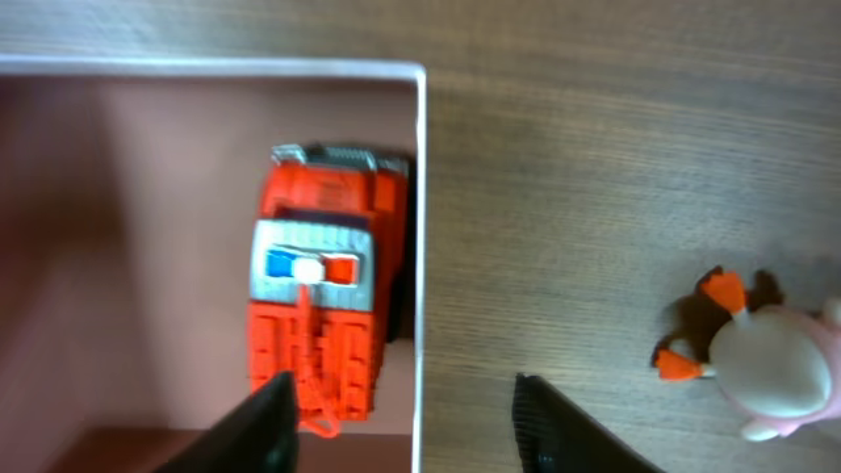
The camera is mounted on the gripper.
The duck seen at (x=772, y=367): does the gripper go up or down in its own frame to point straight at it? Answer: down
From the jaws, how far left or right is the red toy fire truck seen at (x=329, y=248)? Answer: left 1.1 inches
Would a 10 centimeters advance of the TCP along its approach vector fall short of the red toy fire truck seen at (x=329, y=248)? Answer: no
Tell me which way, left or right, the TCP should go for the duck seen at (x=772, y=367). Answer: right
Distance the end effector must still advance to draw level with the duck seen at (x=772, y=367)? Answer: 3.0 inches
